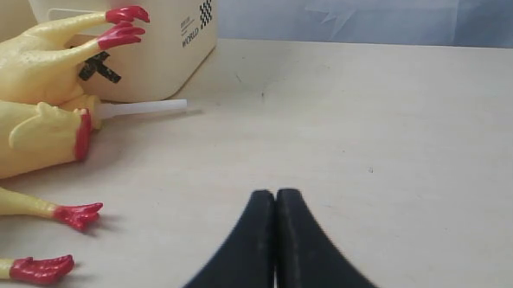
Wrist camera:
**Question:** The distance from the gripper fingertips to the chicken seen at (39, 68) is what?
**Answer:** That's about 37.5 cm.

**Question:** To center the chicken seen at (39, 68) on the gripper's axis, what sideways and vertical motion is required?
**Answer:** It's 22.2 cm left and 3.8 cm down.

